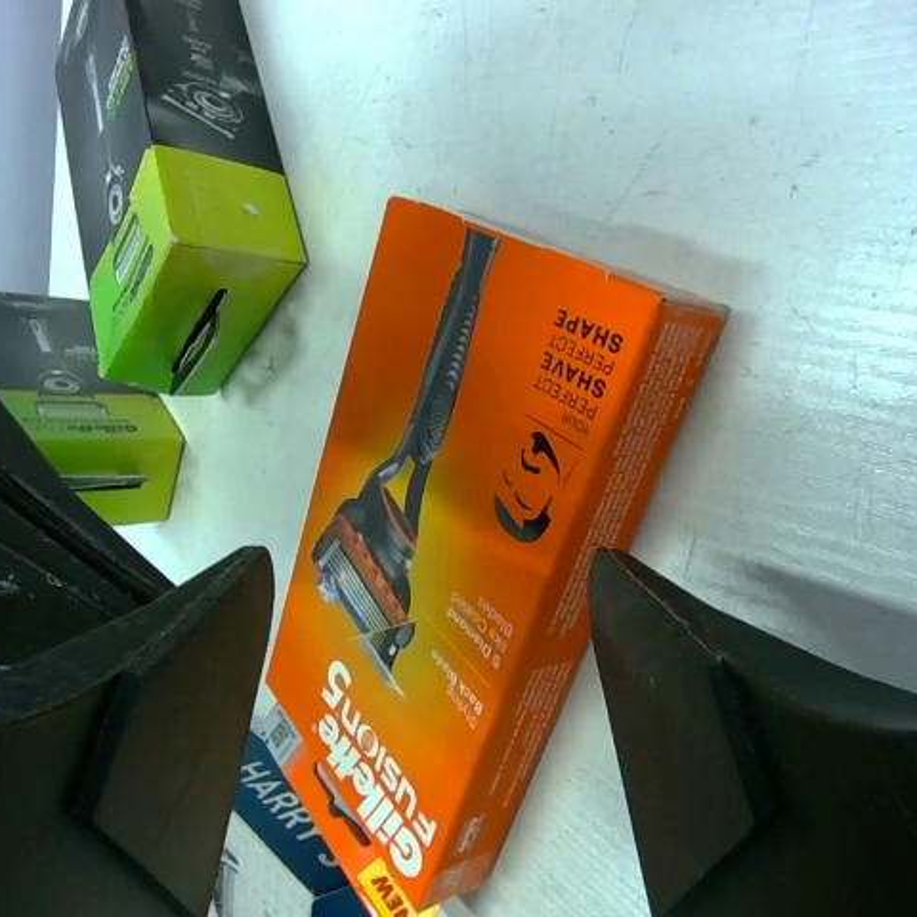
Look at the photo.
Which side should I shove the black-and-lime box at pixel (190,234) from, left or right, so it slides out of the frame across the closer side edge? right
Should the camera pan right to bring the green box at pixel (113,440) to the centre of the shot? no
